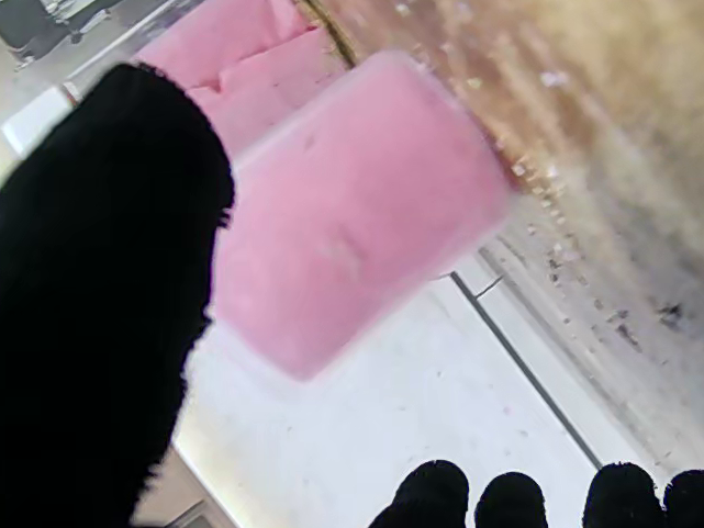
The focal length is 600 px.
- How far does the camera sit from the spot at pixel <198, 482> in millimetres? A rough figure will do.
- 632mm
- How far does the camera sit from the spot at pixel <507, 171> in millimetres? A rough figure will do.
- 151mm
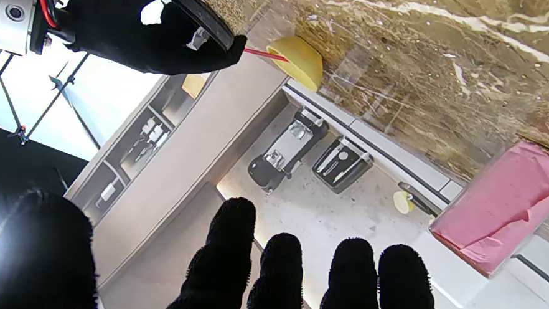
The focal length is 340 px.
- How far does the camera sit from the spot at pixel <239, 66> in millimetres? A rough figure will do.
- 979mm
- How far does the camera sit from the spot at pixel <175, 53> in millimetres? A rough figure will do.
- 333mm
